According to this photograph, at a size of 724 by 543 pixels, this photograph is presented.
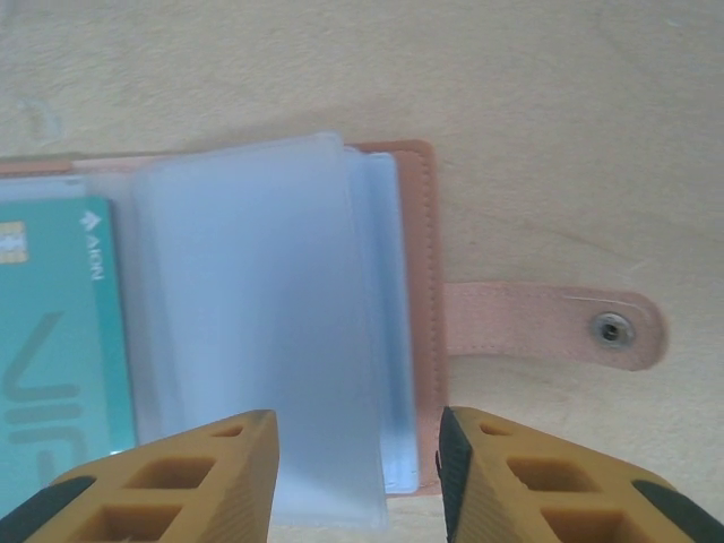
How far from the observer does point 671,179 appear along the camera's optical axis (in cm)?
13.3

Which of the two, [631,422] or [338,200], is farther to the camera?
[631,422]

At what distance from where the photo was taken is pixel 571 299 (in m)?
0.129

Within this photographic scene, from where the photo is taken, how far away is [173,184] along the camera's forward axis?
0.378ft

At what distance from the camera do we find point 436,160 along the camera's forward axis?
0.428ft

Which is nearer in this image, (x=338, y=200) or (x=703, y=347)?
(x=338, y=200)

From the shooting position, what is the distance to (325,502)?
11.9cm

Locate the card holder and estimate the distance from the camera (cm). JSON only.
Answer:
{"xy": [428, 283], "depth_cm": 13.1}

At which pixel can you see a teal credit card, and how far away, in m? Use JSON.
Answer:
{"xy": [57, 339], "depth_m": 0.122}

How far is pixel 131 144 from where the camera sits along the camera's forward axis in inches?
5.01

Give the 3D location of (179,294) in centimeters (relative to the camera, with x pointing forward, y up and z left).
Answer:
(11.9, -0.7, 4.8)

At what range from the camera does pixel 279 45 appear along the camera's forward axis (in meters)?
0.127

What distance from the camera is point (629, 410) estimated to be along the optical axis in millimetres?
137

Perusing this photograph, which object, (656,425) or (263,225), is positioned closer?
(263,225)

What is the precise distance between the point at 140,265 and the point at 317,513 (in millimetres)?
83

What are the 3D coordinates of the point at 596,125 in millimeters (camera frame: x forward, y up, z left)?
(131, 43, -70)

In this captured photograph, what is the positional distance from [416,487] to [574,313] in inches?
2.74

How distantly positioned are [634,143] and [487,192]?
1.85 inches

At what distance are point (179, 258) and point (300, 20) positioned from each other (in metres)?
0.075
